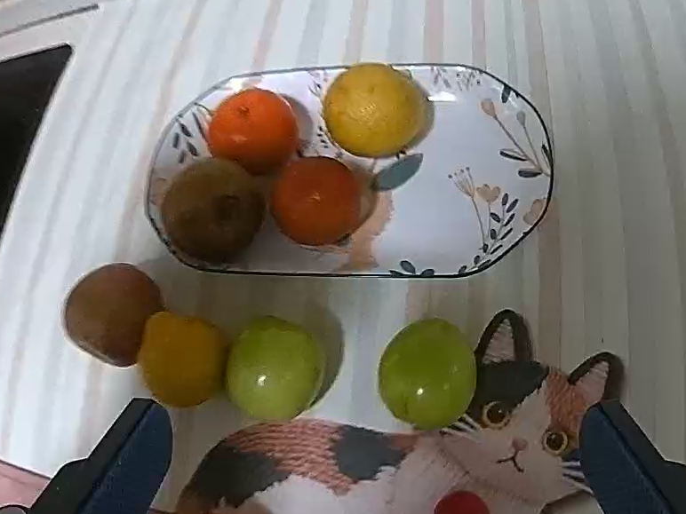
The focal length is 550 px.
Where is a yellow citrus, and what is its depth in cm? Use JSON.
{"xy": [374, 108], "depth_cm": 32.2}
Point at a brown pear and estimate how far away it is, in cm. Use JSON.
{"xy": [212, 212], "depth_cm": 31.1}
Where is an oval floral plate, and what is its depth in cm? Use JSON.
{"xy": [484, 202], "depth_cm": 34.6}
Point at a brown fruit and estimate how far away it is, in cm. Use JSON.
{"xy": [112, 313], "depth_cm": 30.6}
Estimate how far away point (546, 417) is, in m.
0.301
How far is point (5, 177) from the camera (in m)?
0.432
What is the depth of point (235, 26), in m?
0.451
